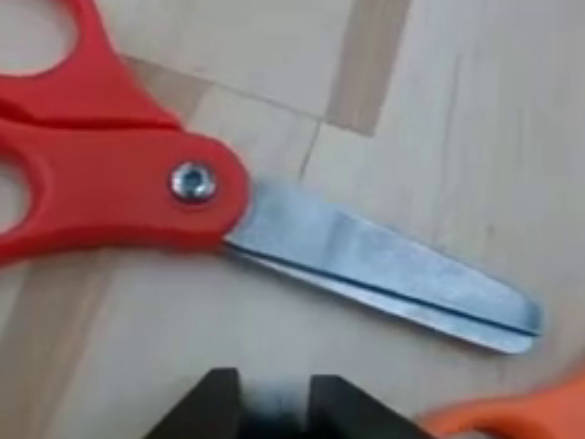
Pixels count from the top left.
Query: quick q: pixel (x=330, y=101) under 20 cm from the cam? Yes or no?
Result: Yes
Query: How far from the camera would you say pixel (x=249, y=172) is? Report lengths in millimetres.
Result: Roughly 120 mm from the viewpoint.
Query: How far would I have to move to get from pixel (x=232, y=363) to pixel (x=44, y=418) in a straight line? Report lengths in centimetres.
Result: Estimated: 2.6 cm.
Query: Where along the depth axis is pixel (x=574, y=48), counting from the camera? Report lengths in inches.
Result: Approximately 5.4 in.
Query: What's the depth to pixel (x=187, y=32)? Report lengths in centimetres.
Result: 12.6 cm or so.
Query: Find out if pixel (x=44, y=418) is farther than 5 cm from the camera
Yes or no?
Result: Yes
